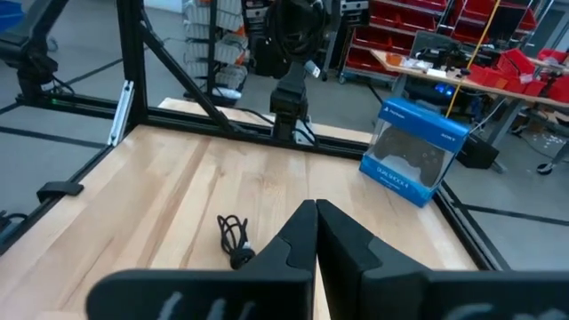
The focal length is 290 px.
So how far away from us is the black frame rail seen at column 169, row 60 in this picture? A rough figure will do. 0.6 m.
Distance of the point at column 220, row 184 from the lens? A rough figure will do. 0.6 m.
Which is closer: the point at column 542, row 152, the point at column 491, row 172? The point at column 491, row 172.
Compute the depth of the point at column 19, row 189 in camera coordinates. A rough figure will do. 1.5 m.
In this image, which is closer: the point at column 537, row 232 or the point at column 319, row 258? The point at column 319, row 258.
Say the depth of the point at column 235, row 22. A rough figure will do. 2.4 m.
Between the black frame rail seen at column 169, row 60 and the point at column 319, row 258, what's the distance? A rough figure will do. 0.6 m.
